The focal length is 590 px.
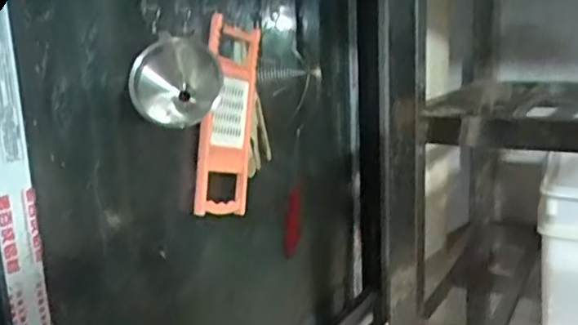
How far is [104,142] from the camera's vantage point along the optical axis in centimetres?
74.7

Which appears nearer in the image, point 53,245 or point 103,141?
point 53,245

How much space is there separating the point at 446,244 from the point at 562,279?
0.538 meters

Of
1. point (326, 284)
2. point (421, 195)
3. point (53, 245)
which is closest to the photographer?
point (53, 245)

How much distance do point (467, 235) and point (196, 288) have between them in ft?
1.868

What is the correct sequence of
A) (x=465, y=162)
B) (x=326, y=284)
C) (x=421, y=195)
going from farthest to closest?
(x=326, y=284) → (x=465, y=162) → (x=421, y=195)

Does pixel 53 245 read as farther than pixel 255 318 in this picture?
No

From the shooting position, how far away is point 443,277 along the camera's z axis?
132.4 cm

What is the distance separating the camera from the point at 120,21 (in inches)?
28.12

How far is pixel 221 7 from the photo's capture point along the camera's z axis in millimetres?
809

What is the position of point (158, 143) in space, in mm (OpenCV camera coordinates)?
(-176, -26, 803)

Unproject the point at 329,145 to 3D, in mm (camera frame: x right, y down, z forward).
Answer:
(77, -32, 1131)

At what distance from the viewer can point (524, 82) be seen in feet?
3.952

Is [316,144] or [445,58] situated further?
[316,144]

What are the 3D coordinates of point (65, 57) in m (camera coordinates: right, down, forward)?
(-0.230, -0.108, 0.612)

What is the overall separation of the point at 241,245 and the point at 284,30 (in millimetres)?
368

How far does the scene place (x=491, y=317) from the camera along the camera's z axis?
4.556 feet

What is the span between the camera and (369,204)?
1.245 meters

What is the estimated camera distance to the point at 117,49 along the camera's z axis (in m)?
0.726

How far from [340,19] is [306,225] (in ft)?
1.291

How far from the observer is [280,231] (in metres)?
1.060

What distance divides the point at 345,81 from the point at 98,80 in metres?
0.552

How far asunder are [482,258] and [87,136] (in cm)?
89.2
